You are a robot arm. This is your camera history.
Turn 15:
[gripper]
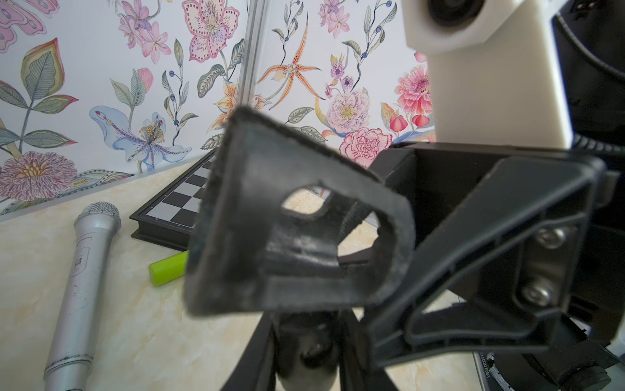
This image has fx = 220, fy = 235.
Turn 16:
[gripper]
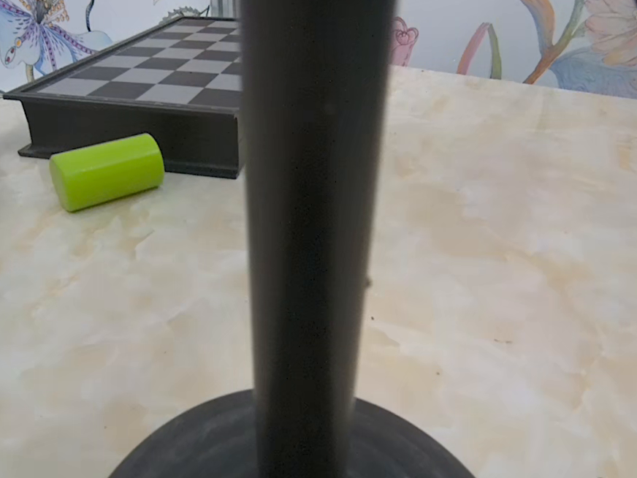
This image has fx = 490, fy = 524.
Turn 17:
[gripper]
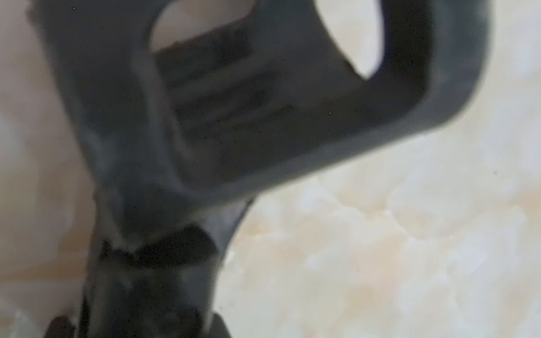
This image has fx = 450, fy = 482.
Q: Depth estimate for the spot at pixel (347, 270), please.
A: 13.5 centimetres from the camera.
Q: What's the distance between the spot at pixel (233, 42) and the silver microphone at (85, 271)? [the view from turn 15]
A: roughly 57.8 centimetres
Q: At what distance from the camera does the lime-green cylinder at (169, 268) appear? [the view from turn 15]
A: 29.8 centimetres or so.
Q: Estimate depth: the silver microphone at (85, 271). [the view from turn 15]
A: It's roughly 25.6 centimetres from the lens.
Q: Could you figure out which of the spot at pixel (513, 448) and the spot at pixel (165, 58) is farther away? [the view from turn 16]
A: The spot at pixel (165, 58).
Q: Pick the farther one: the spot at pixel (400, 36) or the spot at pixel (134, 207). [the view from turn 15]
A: the spot at pixel (400, 36)
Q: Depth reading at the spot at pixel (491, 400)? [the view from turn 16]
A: Roughly 17.6 centimetres from the viewpoint.
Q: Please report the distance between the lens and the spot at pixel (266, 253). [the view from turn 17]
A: The depth is 11.5 centimetres.
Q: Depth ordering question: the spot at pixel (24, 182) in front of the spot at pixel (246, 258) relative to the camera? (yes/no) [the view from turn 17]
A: yes
